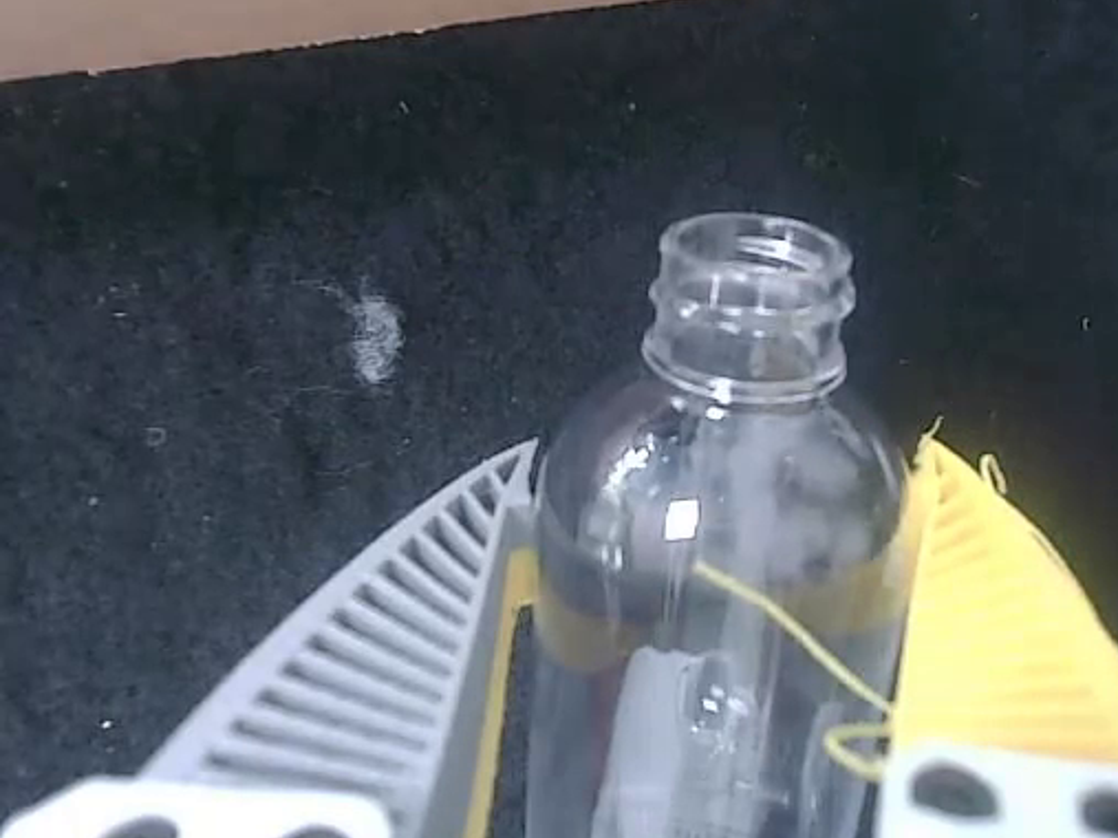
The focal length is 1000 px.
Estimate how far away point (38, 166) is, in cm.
15.6
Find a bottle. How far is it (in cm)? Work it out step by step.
Pixel: (728, 457)
Edge pixels: (539, 542), (905, 553)
Apparent size = sqrt((905 - 539)^2 + (553 - 542)^2) = 366 px
Real size ≈ 4.0 cm
Depth = focal length * real size / apparent size = 1000 * 4.0 / 366 = 10.9 cm
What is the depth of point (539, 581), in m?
0.11
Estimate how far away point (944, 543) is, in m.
0.11
